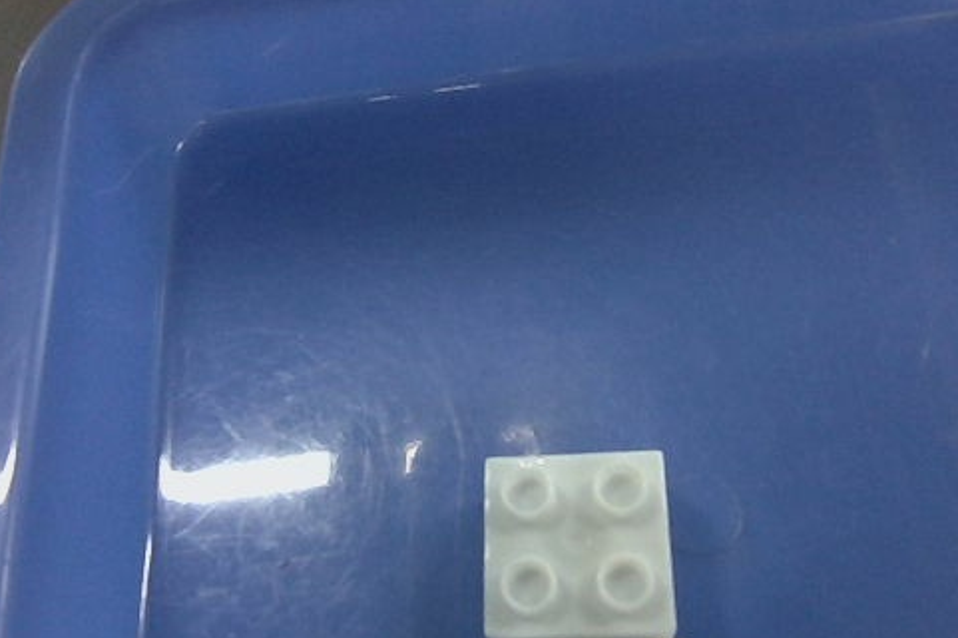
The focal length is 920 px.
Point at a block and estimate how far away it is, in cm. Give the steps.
Pixel: (578, 561)
Opposite edges: (485, 549), (668, 545)
Apparent size = √((668 - 485)² + (549 - 545)²) = 183 px
Physical size ≈ 3.1 cm
Distance from the camera = focal length × physical size / apparent size = 920 × 3.1 / 183 = 15.6 cm
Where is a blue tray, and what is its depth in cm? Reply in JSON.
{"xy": [369, 212], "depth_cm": 21.4}
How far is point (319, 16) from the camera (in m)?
0.213
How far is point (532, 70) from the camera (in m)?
0.225
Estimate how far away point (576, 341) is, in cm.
19.6
